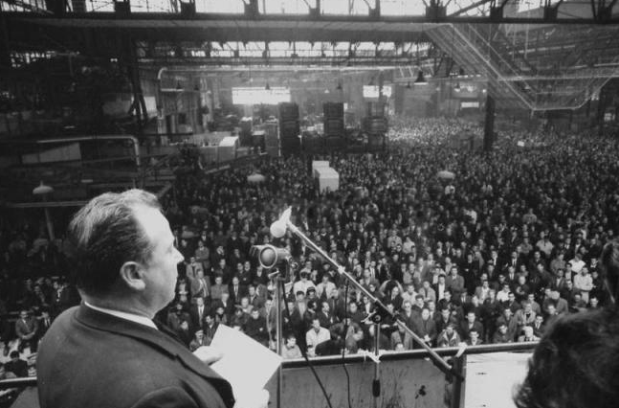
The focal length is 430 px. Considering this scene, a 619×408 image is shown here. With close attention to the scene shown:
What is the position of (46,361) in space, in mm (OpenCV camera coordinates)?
(-822, 492, 1357)

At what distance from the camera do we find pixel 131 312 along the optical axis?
4.56 ft

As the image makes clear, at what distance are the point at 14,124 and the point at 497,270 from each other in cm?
1662

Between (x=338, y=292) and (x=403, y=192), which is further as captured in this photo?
(x=403, y=192)

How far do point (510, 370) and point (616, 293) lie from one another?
0.83 metres

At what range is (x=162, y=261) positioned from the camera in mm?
1411

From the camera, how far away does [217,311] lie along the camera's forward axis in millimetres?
8351

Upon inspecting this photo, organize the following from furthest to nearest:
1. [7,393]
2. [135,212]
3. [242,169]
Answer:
[242,169]
[7,393]
[135,212]

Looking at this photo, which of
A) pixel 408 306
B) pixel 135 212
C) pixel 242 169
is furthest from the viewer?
pixel 242 169

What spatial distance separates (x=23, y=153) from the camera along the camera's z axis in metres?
15.3

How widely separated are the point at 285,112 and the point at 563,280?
19.5 meters

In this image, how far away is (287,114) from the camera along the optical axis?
85.2 ft

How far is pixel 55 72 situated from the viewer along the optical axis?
16822 mm

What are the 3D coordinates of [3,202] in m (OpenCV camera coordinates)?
(-9.21, -0.04, 13.13)

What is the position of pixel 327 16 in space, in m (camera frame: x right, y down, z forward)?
(0.39, -4.01, 9.29)

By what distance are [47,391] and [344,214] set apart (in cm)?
1196

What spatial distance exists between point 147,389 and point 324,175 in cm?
1615

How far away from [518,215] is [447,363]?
12051 mm

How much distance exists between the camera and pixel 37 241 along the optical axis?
12.1 m

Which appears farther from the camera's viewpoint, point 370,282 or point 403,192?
point 403,192

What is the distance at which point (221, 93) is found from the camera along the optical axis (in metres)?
46.5

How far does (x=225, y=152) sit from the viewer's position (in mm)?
25919

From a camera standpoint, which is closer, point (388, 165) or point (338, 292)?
point (338, 292)
